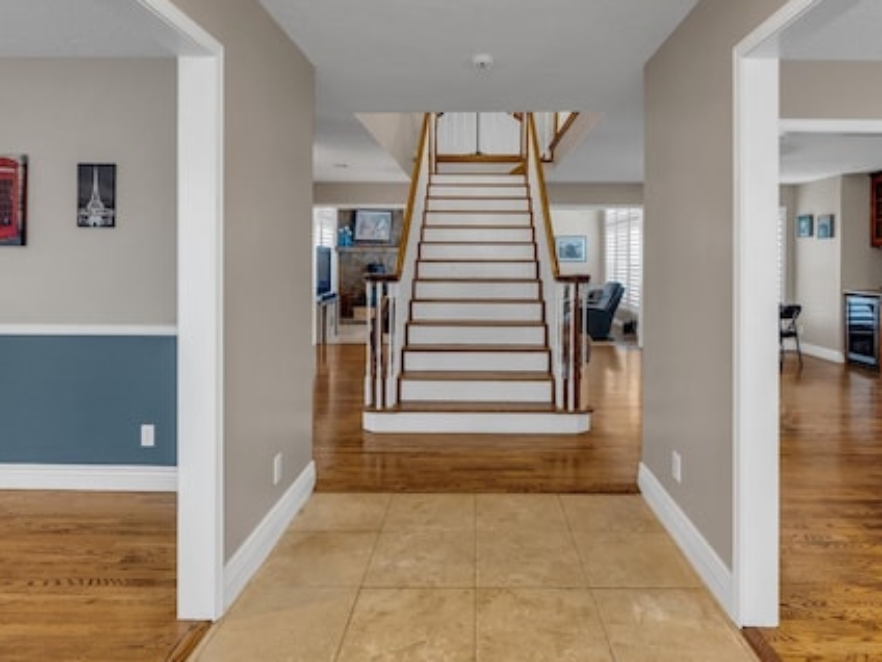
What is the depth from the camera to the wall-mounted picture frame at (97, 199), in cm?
317.4
